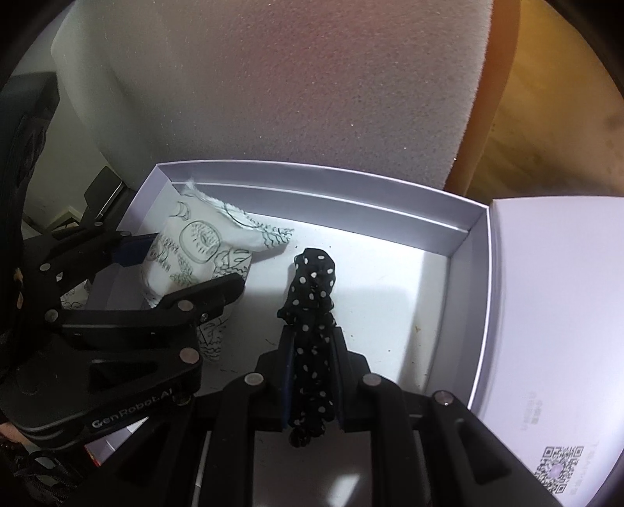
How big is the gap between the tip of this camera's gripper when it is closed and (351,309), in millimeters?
28

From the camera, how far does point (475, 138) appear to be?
2.67 inches

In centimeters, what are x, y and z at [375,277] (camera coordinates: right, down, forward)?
(4.0, 0.5, 14.4)

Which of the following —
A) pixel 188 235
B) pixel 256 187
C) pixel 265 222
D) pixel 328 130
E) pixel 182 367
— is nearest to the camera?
pixel 182 367

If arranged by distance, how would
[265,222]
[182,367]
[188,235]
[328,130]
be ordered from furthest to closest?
[265,222]
[188,235]
[328,130]
[182,367]

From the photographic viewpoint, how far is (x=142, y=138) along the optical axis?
0.449ft

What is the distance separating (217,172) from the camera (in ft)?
0.46

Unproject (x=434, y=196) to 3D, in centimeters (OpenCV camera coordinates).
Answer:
(6.0, -3.5, 10.1)

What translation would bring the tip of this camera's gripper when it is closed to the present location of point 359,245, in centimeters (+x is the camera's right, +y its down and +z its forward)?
(3.1, -5.2, 2.4)

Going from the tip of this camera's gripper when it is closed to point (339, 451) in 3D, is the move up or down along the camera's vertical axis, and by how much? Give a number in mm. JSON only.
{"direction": "down", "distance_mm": 69}

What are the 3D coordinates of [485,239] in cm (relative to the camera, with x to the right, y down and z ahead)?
(8.1, -1.4, 8.9)

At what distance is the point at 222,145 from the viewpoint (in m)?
0.13

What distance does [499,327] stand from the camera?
0.223 ft

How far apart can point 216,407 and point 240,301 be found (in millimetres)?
94

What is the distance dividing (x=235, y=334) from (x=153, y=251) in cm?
7.5

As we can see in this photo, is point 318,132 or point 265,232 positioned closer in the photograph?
point 318,132

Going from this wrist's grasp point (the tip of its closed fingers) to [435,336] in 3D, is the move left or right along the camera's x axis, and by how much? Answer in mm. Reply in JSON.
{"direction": "right", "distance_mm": 73}

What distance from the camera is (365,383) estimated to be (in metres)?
0.07

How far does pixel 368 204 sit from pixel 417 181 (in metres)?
0.03

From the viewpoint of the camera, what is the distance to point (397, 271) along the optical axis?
5.62 inches

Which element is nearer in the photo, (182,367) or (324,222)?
(182,367)

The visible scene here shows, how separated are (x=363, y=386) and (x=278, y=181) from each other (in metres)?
0.12

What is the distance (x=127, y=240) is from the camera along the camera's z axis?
0.12m

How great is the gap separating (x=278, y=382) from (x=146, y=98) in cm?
17.7

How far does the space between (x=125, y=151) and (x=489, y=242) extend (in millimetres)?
291

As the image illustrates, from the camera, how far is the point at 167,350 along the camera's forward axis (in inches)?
2.65

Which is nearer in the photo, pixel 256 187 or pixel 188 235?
pixel 188 235
